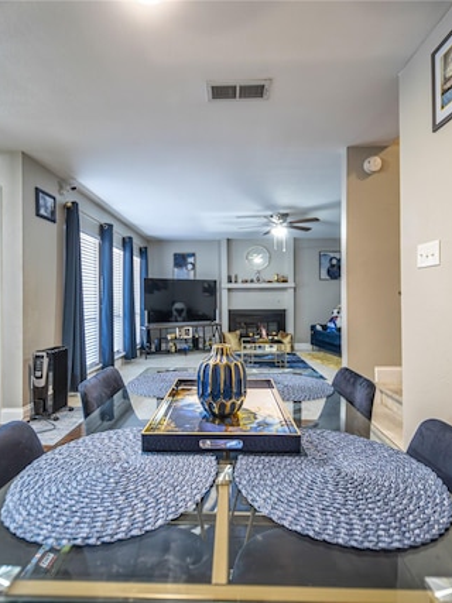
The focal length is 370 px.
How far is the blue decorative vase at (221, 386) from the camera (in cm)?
117.2
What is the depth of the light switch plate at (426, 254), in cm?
188.0
